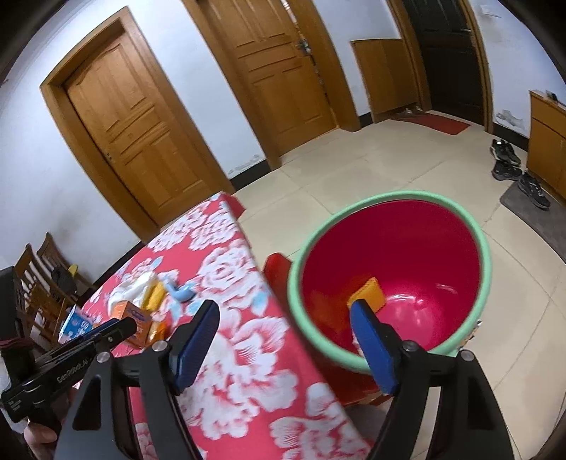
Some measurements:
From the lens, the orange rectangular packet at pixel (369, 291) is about 0.39 m away.
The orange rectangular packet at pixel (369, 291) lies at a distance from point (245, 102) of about 1.58 m.
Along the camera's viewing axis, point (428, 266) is 0.32 m out.
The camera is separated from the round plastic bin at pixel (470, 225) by 0.18 m.
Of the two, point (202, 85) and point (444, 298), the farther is point (202, 85).
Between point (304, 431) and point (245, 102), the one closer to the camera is point (304, 431).
